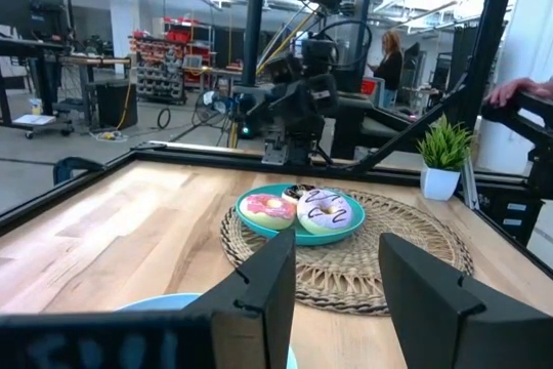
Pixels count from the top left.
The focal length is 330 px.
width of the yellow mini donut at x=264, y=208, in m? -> 0.076 meters
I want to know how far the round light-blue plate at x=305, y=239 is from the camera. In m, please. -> 0.393 meters
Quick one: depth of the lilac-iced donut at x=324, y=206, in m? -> 0.454 meters
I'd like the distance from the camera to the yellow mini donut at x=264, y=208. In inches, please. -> 17.7 inches
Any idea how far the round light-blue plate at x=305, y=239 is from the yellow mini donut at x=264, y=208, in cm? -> 8.7 centimeters
